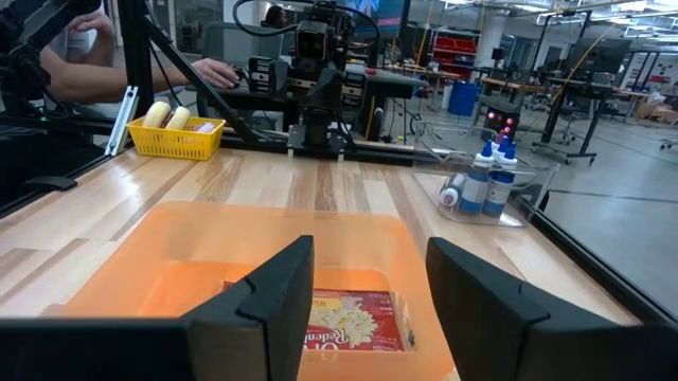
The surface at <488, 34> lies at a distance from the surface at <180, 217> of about 5.48 m.
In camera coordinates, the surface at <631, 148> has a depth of 5.01 m.
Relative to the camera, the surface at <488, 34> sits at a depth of 4.80 m.
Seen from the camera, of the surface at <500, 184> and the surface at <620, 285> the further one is the surface at <500, 184>.
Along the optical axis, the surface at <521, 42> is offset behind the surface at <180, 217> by 4.31 m.
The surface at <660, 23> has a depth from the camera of 4.08 m.
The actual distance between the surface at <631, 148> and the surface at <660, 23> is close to 1.73 m.
